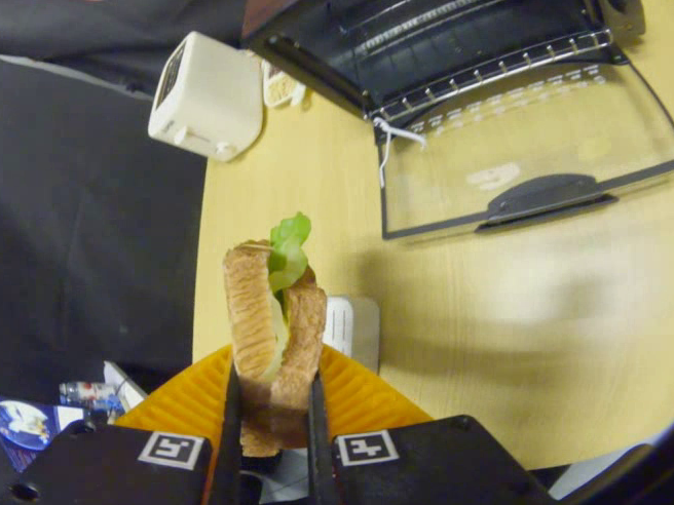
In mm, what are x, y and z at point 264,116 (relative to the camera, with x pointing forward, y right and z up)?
(510, -117, 265)

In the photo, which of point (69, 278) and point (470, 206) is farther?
point (69, 278)

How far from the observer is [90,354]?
77.9cm

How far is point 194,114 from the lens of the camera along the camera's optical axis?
15.11 inches

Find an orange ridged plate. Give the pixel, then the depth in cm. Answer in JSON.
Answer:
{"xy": [364, 396], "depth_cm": 10.2}

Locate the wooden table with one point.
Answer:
[585, 304]

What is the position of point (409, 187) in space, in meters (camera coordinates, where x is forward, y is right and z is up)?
(0.315, 0.073, 0.071)

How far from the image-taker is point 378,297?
0.314 metres

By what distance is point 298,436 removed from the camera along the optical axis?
0.340 ft

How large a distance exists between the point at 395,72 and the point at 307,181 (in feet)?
0.623

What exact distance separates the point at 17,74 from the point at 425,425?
1.067 m

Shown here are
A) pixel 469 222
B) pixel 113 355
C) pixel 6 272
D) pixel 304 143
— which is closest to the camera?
pixel 469 222

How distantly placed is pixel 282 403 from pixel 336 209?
29.0 centimetres

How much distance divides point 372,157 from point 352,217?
81 mm

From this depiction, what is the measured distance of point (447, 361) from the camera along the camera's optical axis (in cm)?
25.6

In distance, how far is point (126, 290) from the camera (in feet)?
2.802

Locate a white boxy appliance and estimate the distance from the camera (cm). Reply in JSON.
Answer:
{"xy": [208, 96], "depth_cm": 38.8}

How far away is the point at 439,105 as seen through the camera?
11.46 inches

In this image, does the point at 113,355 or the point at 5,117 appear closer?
the point at 5,117

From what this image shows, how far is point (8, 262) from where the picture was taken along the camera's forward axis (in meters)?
0.559
